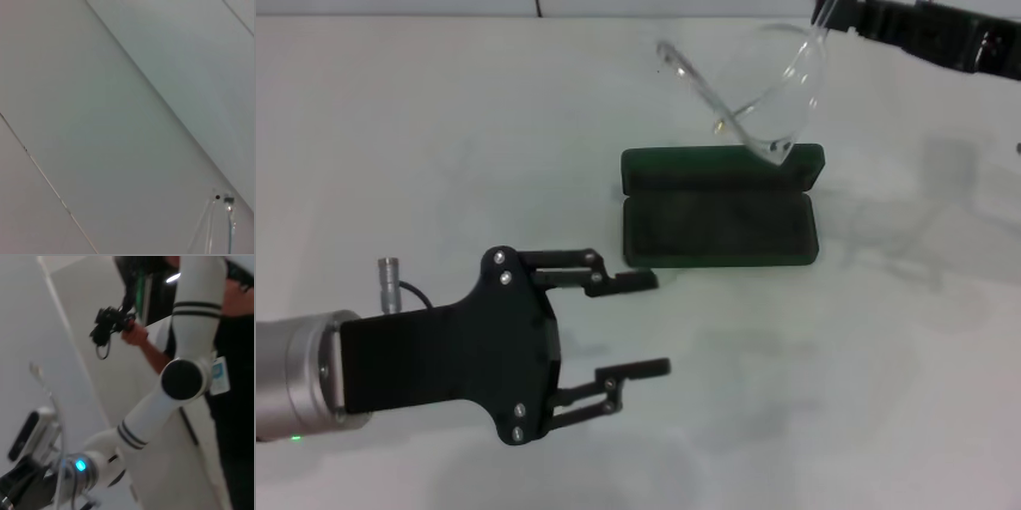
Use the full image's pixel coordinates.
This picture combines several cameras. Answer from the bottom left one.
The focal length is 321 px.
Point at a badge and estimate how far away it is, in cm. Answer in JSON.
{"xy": [220, 374], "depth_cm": 96.9}
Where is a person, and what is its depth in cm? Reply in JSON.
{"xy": [242, 393], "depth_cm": 92.4}
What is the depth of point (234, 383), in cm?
93.7
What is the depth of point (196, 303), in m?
0.569
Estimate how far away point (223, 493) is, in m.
1.749
